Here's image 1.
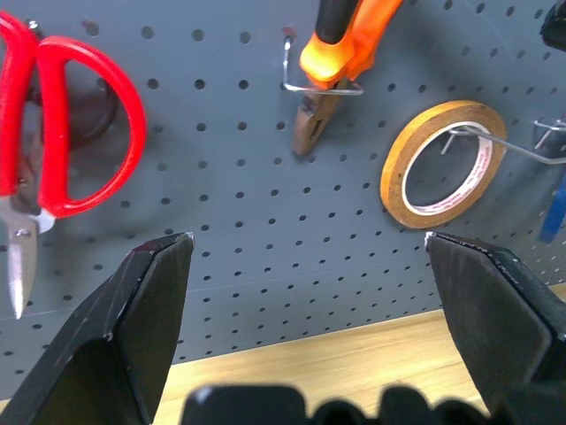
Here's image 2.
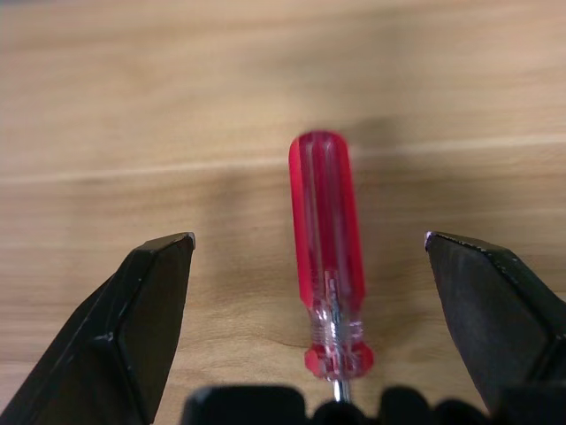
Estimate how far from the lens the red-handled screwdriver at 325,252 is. 115 millimetres.
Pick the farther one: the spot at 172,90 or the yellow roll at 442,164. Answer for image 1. Farther: the yellow roll at 442,164
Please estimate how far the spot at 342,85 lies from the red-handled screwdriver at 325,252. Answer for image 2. It comes to 73 millimetres.
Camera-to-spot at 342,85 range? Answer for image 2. About 144 millimetres from the camera.
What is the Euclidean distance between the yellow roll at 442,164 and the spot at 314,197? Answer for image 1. Around 105 millimetres.
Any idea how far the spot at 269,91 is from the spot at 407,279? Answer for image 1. Somewhere around 247 millimetres.
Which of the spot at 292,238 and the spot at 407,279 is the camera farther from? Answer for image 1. The spot at 407,279, I'd say.
